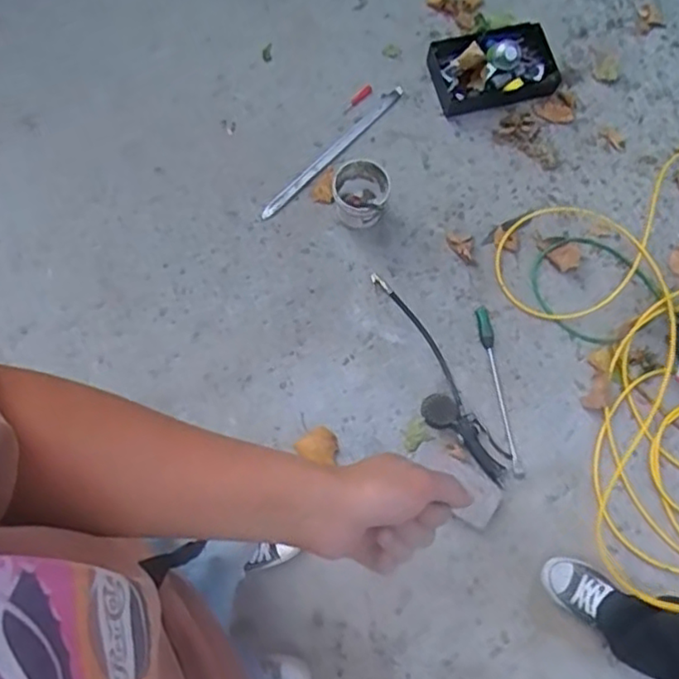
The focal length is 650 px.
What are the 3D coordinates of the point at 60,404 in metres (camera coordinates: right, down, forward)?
(-0.150, 0.035, 0.353)

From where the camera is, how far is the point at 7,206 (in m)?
1.37

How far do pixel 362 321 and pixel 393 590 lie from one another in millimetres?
558

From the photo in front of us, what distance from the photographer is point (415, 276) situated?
1441 millimetres

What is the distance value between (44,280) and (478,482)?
1001 millimetres

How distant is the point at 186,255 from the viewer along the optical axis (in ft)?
4.69

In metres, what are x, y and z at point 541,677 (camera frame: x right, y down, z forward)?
(0.396, 0.662, 1.281)

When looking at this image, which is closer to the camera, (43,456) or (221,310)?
(43,456)

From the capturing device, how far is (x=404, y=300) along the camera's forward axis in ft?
4.71

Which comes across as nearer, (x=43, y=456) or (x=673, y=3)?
(x=43, y=456)

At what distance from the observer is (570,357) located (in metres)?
1.41

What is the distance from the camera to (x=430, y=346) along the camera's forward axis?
1417mm

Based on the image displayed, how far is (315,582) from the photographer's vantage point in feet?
4.31

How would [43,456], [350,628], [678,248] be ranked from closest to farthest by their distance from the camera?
[43,456] → [350,628] → [678,248]

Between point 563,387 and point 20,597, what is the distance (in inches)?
52.06

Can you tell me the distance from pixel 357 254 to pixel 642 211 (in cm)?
64.3

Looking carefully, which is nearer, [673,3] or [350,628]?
[350,628]

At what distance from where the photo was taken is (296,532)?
1.350 ft

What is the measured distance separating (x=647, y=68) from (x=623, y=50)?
2.61 inches

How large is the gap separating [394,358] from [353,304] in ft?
0.49

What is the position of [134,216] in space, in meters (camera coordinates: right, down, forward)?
(-0.451, -0.271, 1.441)

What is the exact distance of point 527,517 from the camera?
52.88 inches

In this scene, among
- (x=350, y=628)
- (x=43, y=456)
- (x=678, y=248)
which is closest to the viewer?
(x=43, y=456)
